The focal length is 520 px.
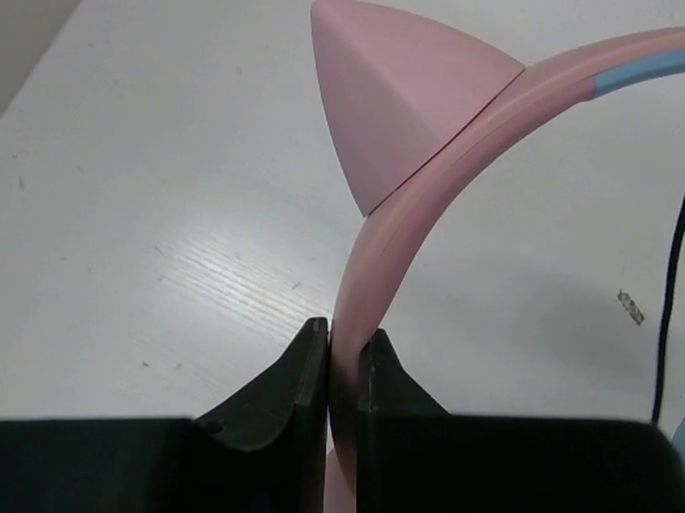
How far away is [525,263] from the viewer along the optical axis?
42.1 centimetres

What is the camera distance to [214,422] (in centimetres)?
7.7

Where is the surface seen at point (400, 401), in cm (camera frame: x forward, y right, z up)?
(8.8, 1.0, -2.5)

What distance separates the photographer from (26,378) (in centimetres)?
40.5

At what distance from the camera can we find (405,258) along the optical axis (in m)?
0.113

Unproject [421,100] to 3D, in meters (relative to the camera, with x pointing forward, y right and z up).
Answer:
(0.107, 0.016, 0.032)

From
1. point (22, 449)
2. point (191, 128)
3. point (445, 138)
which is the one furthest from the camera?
point (191, 128)

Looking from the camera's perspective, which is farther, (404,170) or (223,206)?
(223,206)

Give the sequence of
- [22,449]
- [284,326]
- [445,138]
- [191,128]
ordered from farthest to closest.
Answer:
[191,128] → [284,326] → [445,138] → [22,449]

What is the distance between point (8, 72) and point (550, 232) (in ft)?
1.532

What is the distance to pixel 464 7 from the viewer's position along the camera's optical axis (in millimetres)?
467

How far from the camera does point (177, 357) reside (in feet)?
1.337

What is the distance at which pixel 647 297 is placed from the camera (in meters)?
0.415

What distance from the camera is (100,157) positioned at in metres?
0.439

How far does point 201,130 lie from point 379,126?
0.363 m

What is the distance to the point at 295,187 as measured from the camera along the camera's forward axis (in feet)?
1.423

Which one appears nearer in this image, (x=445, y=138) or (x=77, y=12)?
(x=445, y=138)

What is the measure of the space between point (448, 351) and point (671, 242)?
216 millimetres

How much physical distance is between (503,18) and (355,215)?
0.750 ft

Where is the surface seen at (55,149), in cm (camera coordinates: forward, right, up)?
(44.1, -23.8, 8.8)

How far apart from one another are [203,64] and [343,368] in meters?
0.401

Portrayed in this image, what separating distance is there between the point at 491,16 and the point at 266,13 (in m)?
0.202

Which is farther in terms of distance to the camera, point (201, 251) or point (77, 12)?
point (77, 12)
